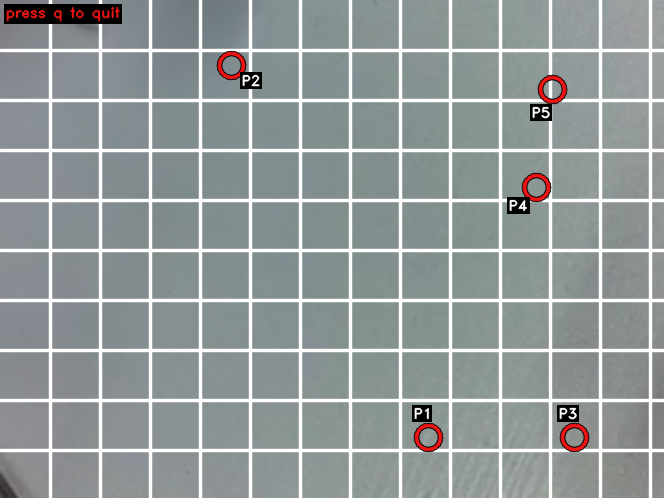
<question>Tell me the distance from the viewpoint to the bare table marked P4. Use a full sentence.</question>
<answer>The z-distance from the camera to the bare table marked P4 is 23.2 centimetres.</answer>
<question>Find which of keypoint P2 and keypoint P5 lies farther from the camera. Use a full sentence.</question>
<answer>In this photo, of keypoint P2 and keypoint P5, the more distant one is keypoint P2.</answer>
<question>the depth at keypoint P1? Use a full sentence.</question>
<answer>Relative to the camera, keypoint P1 sits at a depth of 23.9 centimetres.</answer>
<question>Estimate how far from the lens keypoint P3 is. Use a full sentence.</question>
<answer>The depth of keypoint P3 is 20.9 centimetres.</answer>
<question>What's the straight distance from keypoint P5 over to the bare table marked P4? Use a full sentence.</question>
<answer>The real-world distance between keypoint P5 and the bare table marked P4 is approximately 3.3 centimetres.</answer>
